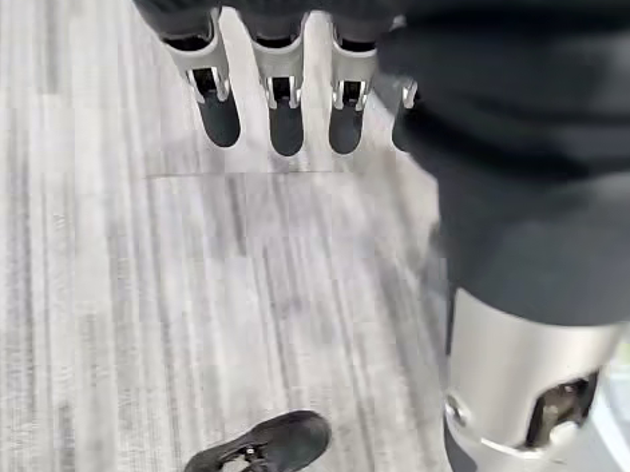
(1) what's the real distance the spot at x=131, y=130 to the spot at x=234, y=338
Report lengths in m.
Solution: I'd say 0.342 m.
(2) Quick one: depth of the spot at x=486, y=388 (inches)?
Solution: 3.5 in, roughly.
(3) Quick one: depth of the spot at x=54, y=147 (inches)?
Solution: The camera is 24.0 in from the spot at x=54, y=147.
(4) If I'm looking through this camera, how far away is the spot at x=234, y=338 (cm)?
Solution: 58.1 cm from the camera.
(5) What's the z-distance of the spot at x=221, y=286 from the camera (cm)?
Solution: It's about 59.8 cm away.
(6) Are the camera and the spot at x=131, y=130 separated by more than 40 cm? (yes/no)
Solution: Yes
